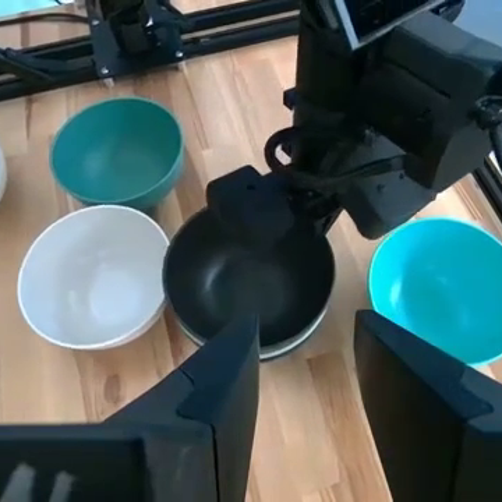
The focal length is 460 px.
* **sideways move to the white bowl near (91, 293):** Left by 0.205 m
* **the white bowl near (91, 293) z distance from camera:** 0.497 m
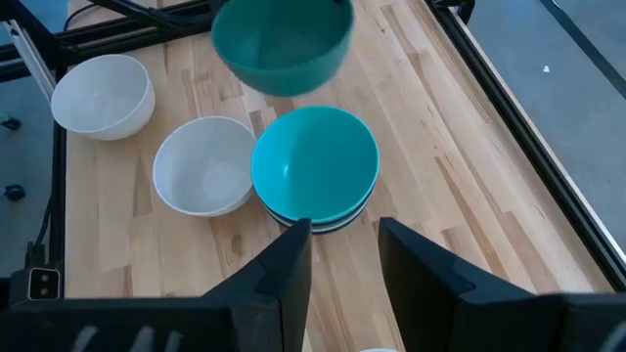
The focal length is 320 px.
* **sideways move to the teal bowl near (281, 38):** Left by 0.054 m
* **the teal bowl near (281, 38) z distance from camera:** 0.365 m
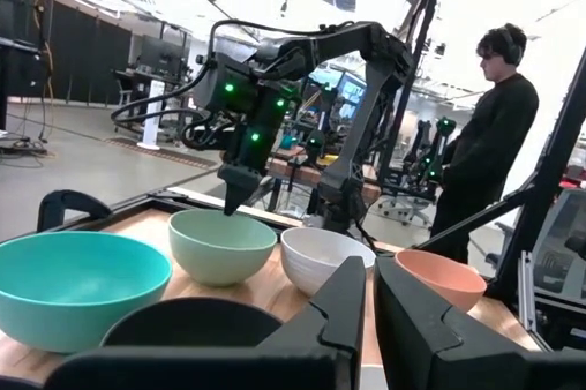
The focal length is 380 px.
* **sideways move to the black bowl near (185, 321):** Left by 0.150 m
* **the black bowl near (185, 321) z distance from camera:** 0.333 m
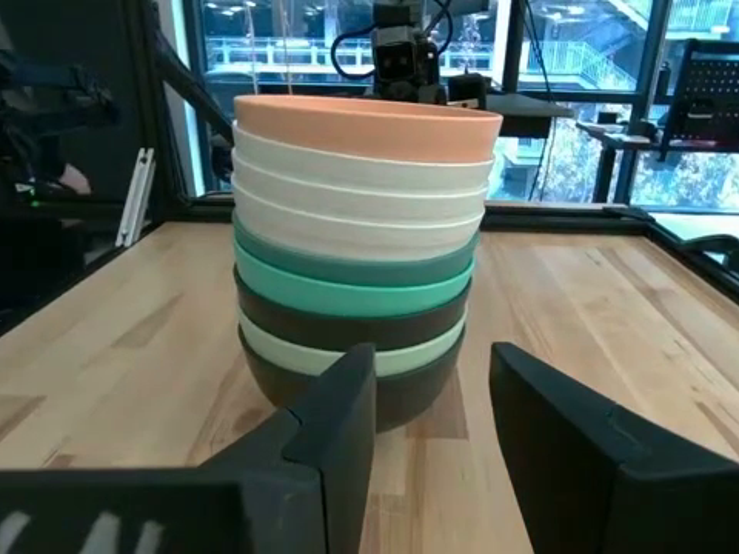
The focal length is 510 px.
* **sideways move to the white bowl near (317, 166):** Left by 0.044 m
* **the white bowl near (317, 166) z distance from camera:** 0.229 m
